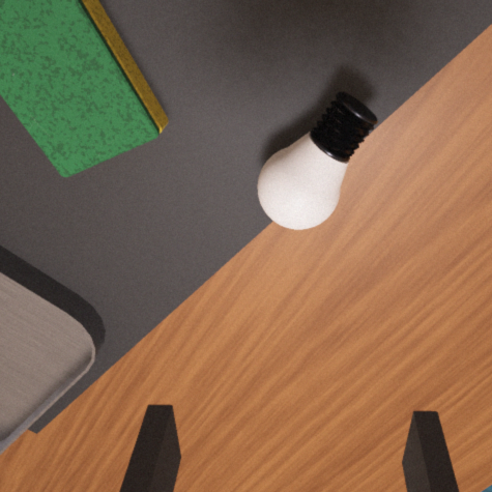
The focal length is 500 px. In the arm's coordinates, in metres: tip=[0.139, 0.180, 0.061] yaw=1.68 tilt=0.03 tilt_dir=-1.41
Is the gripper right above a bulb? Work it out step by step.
Bulb: at (314, 166)
Spot straight below the gripper: (306, 190)
Error right in the picture ≈ 0.003 m
Error up in the picture ≈ 0.011 m
Picture right, in the arm's axes = (cos(yaw), sin(yaw)) = (cos(1.68), sin(1.68)) = (-0.109, 0.994)
Picture up, in the arm's axes = (-sin(yaw), cos(yaw)) = (-0.994, -0.109)
Move = error right × picture right + error up × picture up = 0.003 × (-0.109, 0.994) + 0.011 × (-0.994, -0.109) = (-0.011, 0.002) m
Target = tip + move = (0.139, 0.180) + (-0.011, 0.002) = (0.128, 0.182) m
Distance to move = √((-0.011)² + 0.002²) = 0.011 m
Lined up (within 0.02 m)? 0.011 < 0.02, so yes
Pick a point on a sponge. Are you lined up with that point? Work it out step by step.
Sponge: at (65, 78)
Spot straight below the gripper: (306, 190)
Error right in the picture ≈ -0.121 m
Error up in the picture ≈ 0.047 m
Picture right, in the arm's axes = (cos(yaw), sin(yaw)) = (cos(1.68), sin(1.68)) = (-0.109, 0.994)
Picture up, in the arm's axes = (-sin(yaw), cos(yaw)) = (-0.994, -0.109)
Move = error right × picture right + error up × picture up = -0.121 × (-0.109, 0.994) + 0.047 × (-0.994, -0.109) = (-0.034, -0.125) m
Target = tip + move = (0.139, 0.180) + (-0.034, -0.125) = (0.105, 0.055) m
Distance to move = √((-0.034)² + (-0.125)²) = 0.130 m
Lined up (within 0.02 m)? 0.130 ≥ 0.02, so no
